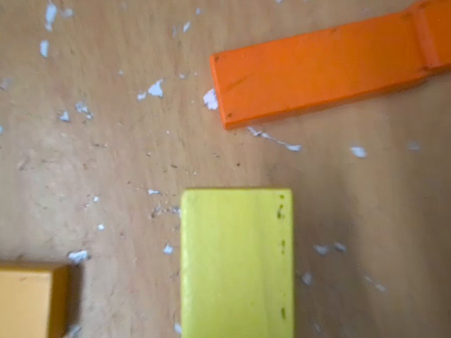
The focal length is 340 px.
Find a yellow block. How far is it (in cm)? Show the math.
Pixel: (237, 224)
Opposite edges: (182, 335), (294, 335)
Span in the image = 294 - 182 = 112 px
Physical span ≈ 2.7 cm
Distance = focal length · physical span / span in the image = 340 · 2.7 / 112 = 8.2 cm
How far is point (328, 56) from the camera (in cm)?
14.3
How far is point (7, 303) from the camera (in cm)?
13.2
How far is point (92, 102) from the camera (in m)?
0.154
